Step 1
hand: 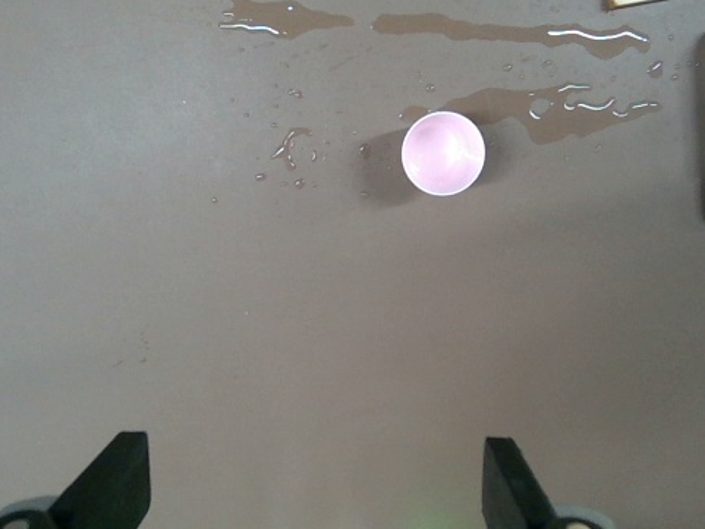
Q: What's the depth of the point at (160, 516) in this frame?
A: I'd say 73.2 cm.
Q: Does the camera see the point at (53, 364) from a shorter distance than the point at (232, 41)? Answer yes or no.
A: No
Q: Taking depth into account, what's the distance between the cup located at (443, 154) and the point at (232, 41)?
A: The distance is about 24.8 cm.
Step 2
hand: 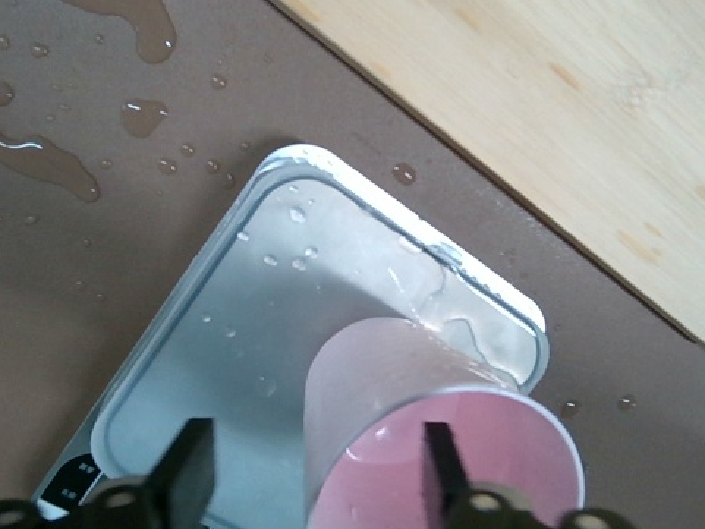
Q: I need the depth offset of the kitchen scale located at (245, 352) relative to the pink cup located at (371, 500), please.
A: The kitchen scale located at (245, 352) sits 2.8 cm further back.
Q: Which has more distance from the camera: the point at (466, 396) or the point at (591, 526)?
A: The point at (466, 396) is deeper.
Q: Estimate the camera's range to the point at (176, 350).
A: Its depth is about 21.2 cm.
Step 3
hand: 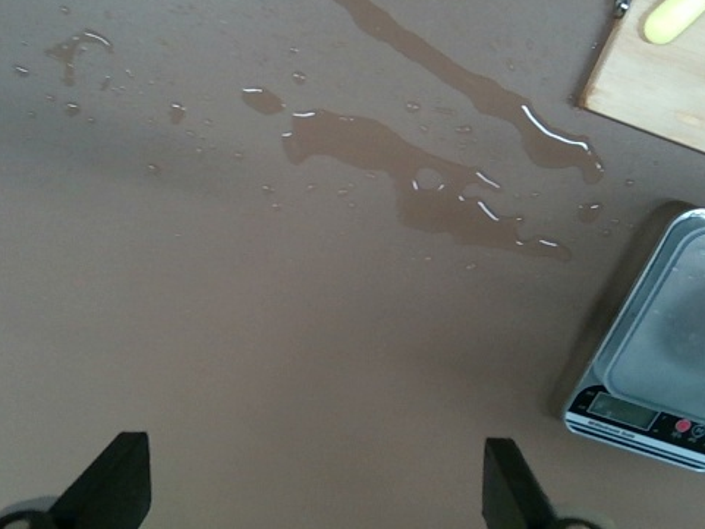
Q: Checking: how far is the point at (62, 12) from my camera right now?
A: Roughly 38.7 cm.
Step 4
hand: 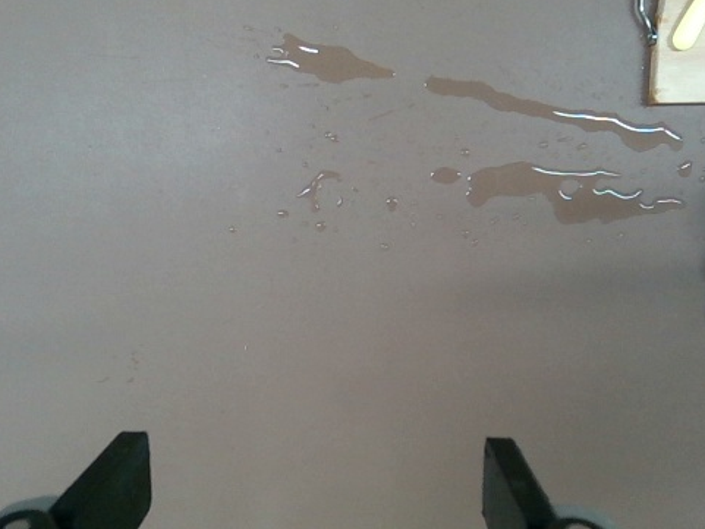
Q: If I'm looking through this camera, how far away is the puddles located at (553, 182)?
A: I'd estimate 59.6 cm.
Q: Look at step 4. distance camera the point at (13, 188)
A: The point at (13, 188) sits about 61.1 cm away.
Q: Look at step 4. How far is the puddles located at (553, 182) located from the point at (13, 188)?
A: It comes to 57.9 cm.
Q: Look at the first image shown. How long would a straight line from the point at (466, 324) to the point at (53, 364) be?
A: 49.3 cm
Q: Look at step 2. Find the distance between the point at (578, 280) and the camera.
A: The depth is 27.3 cm.
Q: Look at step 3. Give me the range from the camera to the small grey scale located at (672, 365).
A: Its depth is about 41.7 cm.
